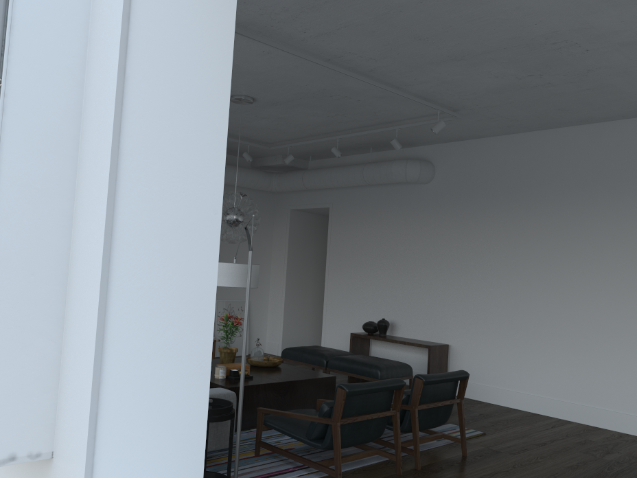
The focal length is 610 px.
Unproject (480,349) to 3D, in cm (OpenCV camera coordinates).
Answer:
(197, 135, 737)

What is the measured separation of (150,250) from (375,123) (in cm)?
579

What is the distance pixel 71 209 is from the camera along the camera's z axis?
2.72 metres

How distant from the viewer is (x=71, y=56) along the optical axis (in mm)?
2721

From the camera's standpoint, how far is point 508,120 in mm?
6680

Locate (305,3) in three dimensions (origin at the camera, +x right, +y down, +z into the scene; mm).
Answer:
(-89, -1576, 4072)

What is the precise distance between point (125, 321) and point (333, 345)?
7695mm

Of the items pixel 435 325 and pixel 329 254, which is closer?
pixel 435 325

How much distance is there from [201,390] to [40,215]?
4.23 ft

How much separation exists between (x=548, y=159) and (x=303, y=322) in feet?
16.7

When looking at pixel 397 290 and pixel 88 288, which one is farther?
pixel 397 290

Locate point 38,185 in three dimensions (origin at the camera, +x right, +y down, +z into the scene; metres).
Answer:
(-1.20, -0.23, 2.63)

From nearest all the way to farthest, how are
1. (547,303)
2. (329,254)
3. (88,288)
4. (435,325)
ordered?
(88,288), (547,303), (435,325), (329,254)

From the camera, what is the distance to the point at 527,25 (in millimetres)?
4172

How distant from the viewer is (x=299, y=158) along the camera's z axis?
32.2ft

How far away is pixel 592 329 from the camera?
21.0 feet

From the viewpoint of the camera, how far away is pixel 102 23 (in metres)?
2.67

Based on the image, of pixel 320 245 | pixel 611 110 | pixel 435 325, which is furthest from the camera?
pixel 320 245

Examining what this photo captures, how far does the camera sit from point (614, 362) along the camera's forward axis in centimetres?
623

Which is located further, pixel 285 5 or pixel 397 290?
pixel 397 290

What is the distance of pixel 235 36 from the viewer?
4.73 m

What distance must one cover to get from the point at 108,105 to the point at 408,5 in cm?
228

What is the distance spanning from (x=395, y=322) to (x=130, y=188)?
6997 mm
